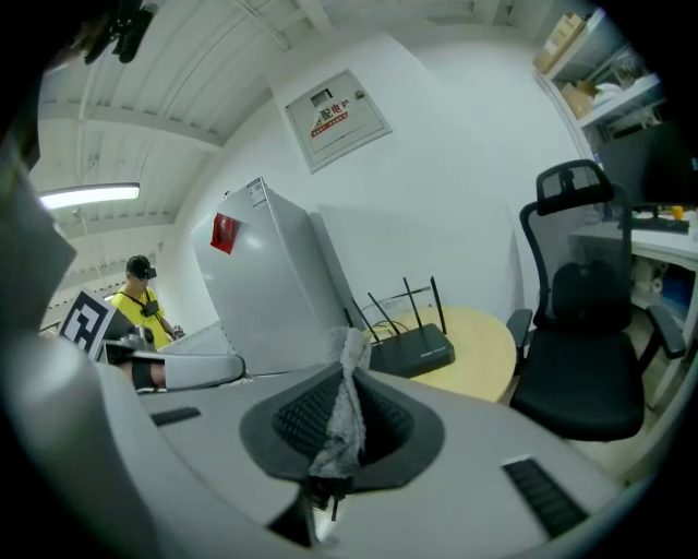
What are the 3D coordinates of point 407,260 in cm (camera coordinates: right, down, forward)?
(29.8, -8.7, 79.9)

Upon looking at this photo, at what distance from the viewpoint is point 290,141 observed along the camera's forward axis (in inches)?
33.11

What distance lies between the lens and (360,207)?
80.8 centimetres

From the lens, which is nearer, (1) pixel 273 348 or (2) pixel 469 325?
(2) pixel 469 325

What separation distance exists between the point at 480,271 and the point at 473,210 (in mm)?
304

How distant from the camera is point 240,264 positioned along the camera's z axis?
64.3 centimetres

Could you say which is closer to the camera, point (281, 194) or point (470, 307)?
point (470, 307)

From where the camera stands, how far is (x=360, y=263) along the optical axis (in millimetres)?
873

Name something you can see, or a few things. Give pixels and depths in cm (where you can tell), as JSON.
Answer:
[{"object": "grey cloth", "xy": [346, 411], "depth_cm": 9.4}, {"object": "yellow vest", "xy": [144, 323]}, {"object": "router", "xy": [414, 352], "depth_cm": 43.6}]

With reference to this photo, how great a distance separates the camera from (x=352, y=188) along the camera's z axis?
2.609ft

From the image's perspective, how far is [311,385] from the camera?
7.6 centimetres

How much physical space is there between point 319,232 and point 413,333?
870mm

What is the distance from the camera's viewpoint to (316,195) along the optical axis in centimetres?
86.0

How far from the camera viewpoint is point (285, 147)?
890mm

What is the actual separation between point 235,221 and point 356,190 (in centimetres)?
59.8

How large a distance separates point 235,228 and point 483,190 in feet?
3.835

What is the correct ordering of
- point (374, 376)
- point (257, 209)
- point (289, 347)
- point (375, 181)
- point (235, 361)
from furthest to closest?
point (375, 181), point (289, 347), point (257, 209), point (235, 361), point (374, 376)

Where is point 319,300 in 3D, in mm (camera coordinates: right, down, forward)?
(-137, 109, 763)
